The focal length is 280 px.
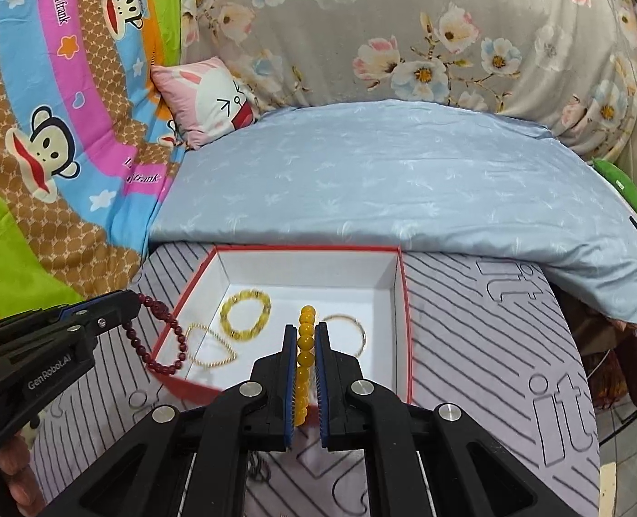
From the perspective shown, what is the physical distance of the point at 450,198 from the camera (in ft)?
1.445

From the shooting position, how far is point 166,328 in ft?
0.811

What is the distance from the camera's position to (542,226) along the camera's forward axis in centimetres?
36.4

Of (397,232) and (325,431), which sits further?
(397,232)

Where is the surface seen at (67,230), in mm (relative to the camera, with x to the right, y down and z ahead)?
(-457, -54, 362)

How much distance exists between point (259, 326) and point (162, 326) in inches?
5.55

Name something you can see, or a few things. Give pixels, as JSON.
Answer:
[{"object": "thin gold bangle", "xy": [350, 327]}, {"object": "gold chain", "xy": [210, 347]}, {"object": "orange-yellow bead bracelet", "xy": [303, 368]}, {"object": "dark red bead bracelet", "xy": [159, 341]}, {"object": "yellow bead bracelet", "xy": [246, 316]}]

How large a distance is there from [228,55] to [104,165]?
0.731 m

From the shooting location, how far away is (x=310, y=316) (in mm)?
131

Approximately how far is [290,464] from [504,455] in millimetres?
214

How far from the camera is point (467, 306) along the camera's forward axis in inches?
12.03

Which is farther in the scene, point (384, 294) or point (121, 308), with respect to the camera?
point (384, 294)

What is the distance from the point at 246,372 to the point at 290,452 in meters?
0.100

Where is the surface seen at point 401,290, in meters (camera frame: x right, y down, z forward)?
(0.083, 0.031, 0.275)

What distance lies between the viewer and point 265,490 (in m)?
0.178

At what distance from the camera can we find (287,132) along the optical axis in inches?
32.21

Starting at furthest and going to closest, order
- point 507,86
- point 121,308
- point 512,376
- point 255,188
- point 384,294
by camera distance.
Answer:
1. point 507,86
2. point 255,188
3. point 384,294
4. point 512,376
5. point 121,308

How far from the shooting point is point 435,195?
451 millimetres
